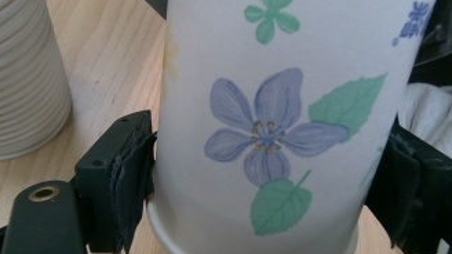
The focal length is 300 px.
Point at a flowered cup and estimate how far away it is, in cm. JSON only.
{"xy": [292, 39], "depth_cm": 4.8}
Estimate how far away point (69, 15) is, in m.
0.215
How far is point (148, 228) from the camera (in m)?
0.163
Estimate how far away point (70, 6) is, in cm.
22.0
